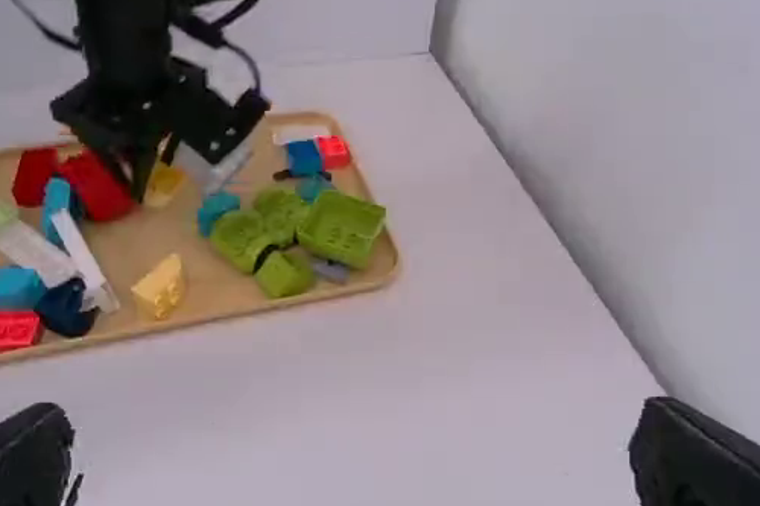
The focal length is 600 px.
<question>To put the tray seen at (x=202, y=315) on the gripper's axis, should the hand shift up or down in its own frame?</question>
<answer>down</answer>
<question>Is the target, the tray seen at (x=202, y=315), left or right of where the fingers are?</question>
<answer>left</answer>
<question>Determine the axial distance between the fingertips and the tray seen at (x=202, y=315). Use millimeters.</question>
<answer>333 mm</answer>
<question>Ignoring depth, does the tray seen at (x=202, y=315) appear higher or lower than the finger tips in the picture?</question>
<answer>higher</answer>
